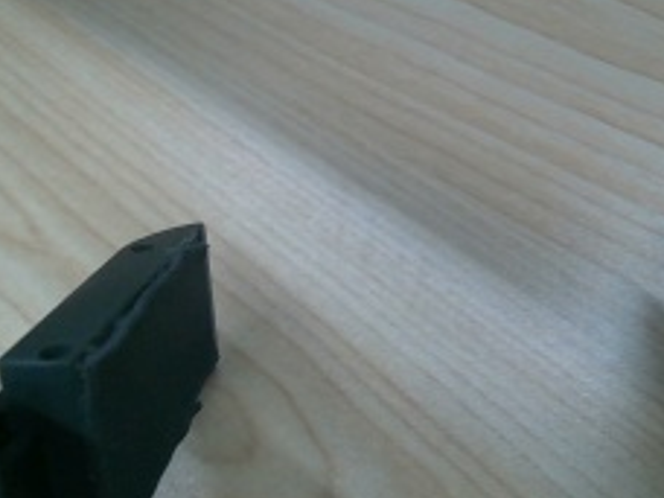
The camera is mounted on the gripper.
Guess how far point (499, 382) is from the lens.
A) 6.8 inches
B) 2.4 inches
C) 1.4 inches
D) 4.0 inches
D)
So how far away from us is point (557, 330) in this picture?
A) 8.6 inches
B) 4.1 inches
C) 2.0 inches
B)
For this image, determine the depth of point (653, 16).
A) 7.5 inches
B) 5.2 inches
B)
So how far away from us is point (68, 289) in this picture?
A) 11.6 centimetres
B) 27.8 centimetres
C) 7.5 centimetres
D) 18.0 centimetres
A)
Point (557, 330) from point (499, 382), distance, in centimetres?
1.4 centimetres
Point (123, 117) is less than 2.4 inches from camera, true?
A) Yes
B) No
B)
